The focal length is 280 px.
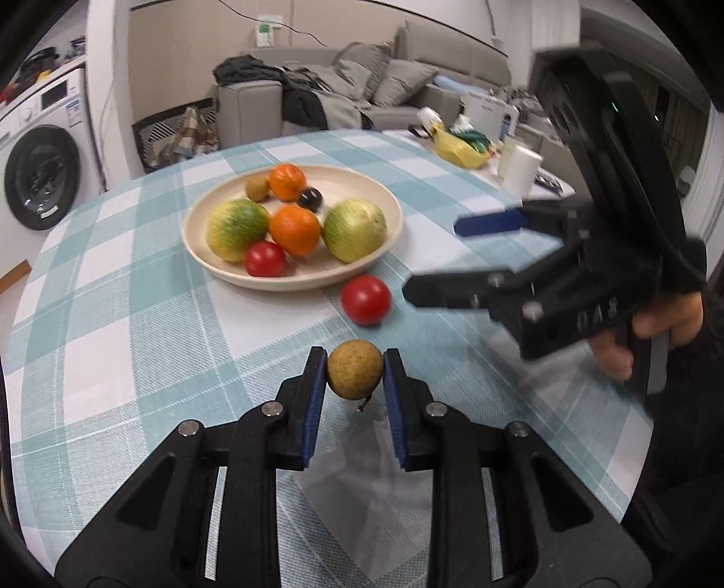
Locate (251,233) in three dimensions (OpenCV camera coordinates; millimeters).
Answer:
(-74, -36, 189)

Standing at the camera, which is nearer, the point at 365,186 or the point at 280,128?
the point at 365,186

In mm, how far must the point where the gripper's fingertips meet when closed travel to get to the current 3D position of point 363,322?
43

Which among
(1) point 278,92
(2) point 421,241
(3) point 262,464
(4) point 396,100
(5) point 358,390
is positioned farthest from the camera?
(4) point 396,100

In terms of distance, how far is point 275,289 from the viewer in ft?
0.58

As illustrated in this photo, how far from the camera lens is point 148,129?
110.4 centimetres

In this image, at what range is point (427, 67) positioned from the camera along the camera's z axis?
1280 millimetres

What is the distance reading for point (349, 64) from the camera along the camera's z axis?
116.9 cm

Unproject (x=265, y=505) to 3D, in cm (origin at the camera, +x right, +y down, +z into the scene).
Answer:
(-2.0, 4.9, 4.4)

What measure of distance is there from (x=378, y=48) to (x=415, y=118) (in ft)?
1.59

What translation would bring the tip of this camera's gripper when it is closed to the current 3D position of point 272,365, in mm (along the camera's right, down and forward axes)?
(-49, 14, 26)

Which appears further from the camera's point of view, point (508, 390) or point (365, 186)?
point (365, 186)

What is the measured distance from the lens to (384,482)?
112mm

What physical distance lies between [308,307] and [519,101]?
2.50 metres

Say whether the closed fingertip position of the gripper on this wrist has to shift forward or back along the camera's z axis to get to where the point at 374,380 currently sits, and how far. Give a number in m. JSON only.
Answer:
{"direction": "back", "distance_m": 0.020}

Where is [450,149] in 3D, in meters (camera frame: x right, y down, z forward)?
(0.263, -0.366, 0.664)

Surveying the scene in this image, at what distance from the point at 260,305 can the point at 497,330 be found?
17.4 centimetres

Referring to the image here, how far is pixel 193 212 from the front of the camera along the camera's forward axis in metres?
0.22

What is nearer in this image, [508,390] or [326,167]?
[508,390]

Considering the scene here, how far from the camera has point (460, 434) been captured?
67 mm

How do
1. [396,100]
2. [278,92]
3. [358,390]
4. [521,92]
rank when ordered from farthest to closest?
1. [521,92]
2. [396,100]
3. [278,92]
4. [358,390]

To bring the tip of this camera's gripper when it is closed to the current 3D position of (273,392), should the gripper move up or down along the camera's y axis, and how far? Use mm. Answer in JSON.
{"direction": "down", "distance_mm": 27}

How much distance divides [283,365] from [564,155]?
1.28m

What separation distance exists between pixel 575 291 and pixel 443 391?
0.10m

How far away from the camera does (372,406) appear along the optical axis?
0.14m

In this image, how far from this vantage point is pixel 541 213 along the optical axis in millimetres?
155

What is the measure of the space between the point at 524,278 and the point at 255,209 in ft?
0.58
